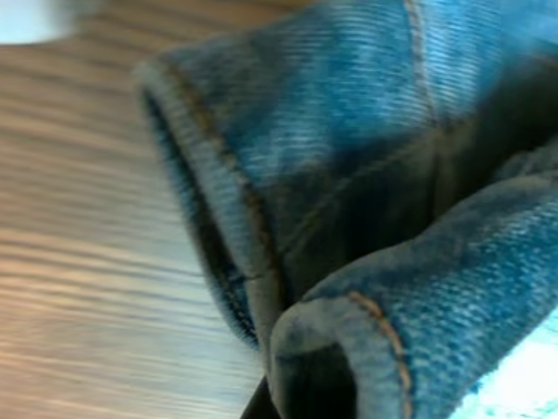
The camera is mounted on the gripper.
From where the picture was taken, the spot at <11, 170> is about 7 inches away.
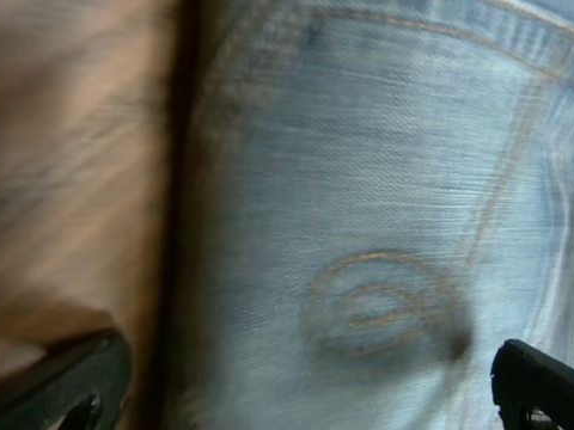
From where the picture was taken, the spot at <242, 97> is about 4 inches away.
